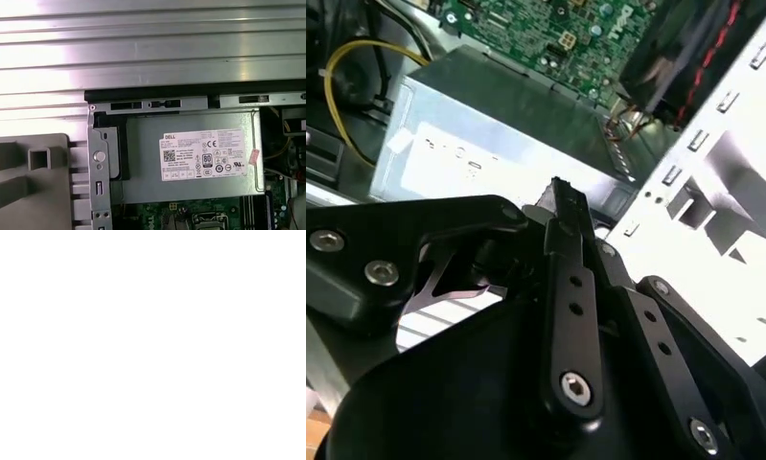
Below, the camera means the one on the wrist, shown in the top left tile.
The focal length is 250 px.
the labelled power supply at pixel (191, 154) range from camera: 222 mm
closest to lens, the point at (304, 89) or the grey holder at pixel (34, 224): the point at (304, 89)
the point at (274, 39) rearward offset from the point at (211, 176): 170 mm
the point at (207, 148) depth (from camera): 222 mm
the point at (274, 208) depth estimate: 347 mm
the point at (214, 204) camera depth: 357 mm
